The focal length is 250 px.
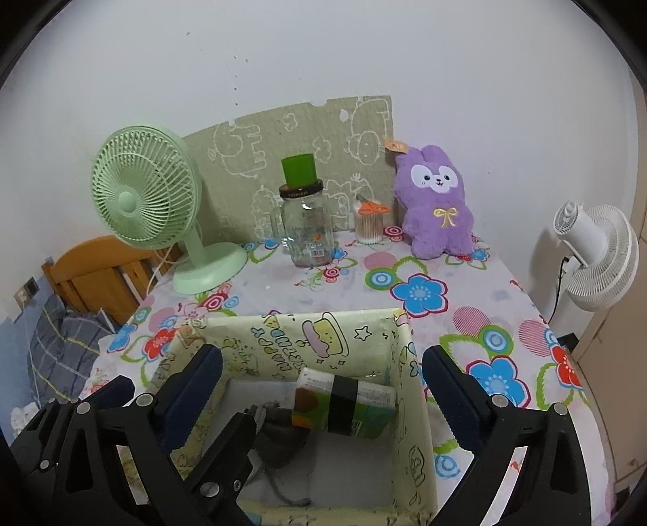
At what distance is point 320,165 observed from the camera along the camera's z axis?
1.541 ft

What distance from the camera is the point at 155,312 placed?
15.40 inches

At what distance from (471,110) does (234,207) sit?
0.570m

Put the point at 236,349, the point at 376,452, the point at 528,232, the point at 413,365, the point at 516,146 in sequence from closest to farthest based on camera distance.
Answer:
the point at 413,365
the point at 376,452
the point at 236,349
the point at 516,146
the point at 528,232

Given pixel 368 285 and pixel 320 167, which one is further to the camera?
pixel 320 167

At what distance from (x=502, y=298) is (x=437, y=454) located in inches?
9.48

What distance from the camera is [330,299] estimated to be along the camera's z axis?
1.169 feet

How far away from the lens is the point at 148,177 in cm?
26.5

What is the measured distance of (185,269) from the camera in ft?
1.539

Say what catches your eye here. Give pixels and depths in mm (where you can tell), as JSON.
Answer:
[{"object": "purple plush rabbit", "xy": [437, 211], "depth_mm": 371}, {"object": "green tissue pack", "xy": [347, 404], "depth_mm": 157}, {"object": "dark grey drawstring pouch", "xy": [279, 441], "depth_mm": 164}, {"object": "yellow cartoon-print storage box", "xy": [404, 388], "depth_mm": 143}, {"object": "white fan", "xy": [598, 254]}, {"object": "green desk fan", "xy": [146, 202], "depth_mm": 283}]

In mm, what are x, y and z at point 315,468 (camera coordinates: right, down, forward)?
(-5, 160, 164)

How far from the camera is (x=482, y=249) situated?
0.397 m

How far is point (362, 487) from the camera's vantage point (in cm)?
14.4

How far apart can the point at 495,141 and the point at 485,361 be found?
477mm

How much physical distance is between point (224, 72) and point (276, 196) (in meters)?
0.307

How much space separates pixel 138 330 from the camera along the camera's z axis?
0.356 m

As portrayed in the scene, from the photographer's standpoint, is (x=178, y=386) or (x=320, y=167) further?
(x=320, y=167)

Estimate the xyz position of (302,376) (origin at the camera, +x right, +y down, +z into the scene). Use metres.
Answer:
(-0.014, 0.071, 0.167)
